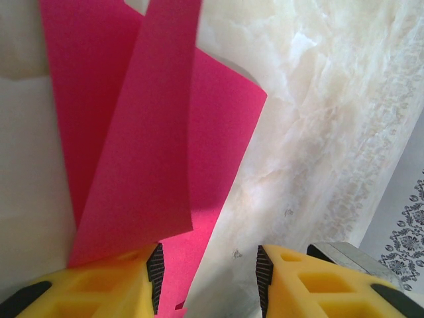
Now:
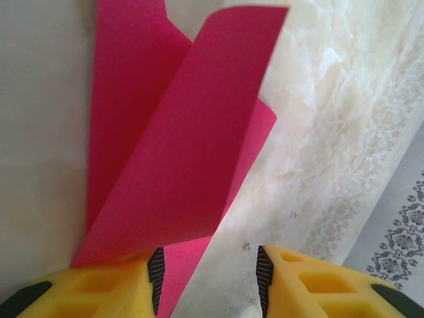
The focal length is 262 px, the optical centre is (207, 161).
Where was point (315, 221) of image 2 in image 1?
[317, 213]
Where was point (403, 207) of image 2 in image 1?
[418, 181]
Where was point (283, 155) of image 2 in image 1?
[262, 156]
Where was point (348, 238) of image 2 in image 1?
[361, 221]
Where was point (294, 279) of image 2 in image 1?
on the gripper
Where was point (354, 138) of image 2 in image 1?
[350, 122]
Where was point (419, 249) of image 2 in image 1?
out of view
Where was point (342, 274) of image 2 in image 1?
on the gripper
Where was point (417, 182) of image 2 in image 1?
out of view
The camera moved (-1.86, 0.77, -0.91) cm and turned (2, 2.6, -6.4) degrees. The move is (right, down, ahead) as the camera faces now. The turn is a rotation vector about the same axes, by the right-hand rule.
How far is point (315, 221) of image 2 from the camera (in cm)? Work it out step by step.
In image 1: (317, 213)
Lens distortion: small
Corrected for the turn = (317, 213) rotated by (-2, -2.6, 6.4) degrees = (297, 233)
Parallax in x = 297 − 315 = -18 px
Pixels from centre = 297 − 207 = 90 px
Depth = (focal length × move right − pixels from centre × move ahead) / parallax = (262 × (-1.86) − 90 × (-0.91)) / (-18) = (-487.32 − (-81.9)) / (-18) = -405.42 / (-18) = 22.5 cm
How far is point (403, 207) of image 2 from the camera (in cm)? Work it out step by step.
In image 1: (418, 181)
Lens distortion: small
Corrected for the turn = (418, 181) rotated by (-2, -2.6, 6.4) degrees = (396, 211)
Parallax in x = 396 − 403 = -7 px, too small to triangulate
Estimated depth ≈ 55.3 cm
